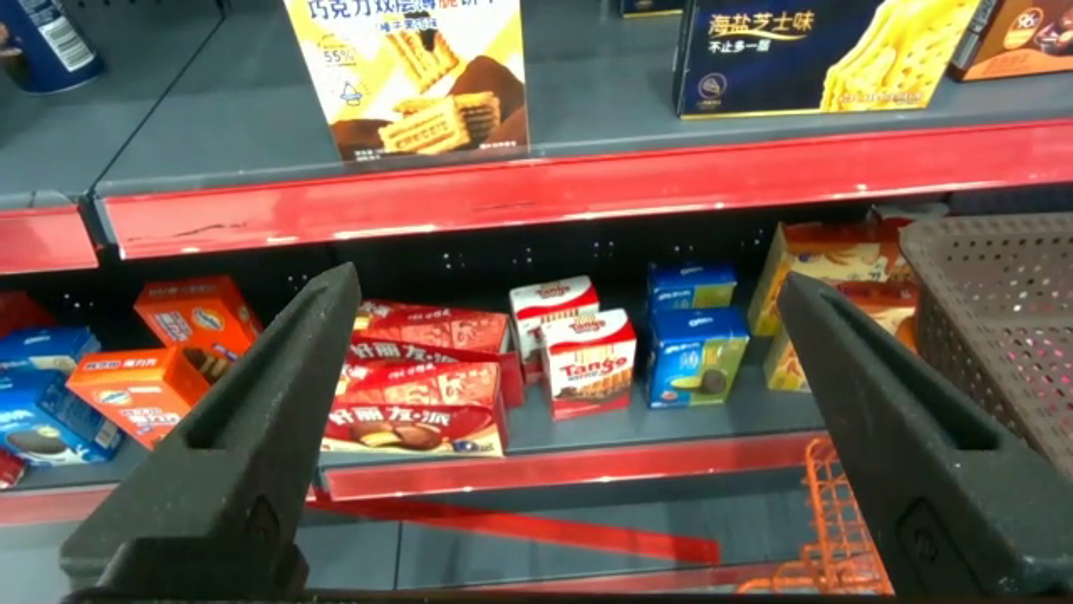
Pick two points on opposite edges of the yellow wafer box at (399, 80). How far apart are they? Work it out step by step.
Physical size: about 11.0 cm
Endpoints: (312, 80), (523, 80)
Apparent size = 523 - 312 = 211 px
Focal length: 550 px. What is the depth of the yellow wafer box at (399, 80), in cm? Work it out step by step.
Distance from the camera = focal length * physical size / apparent size = 550 * 11.0 / 211 = 28.7 cm
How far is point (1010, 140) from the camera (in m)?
0.346
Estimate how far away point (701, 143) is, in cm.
33.9
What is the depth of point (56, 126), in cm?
39.5
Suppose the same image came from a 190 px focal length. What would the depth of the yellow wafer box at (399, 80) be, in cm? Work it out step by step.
Distance from the camera = focal length * physical size / apparent size = 190 * 11.0 / 211 = 9.9 cm
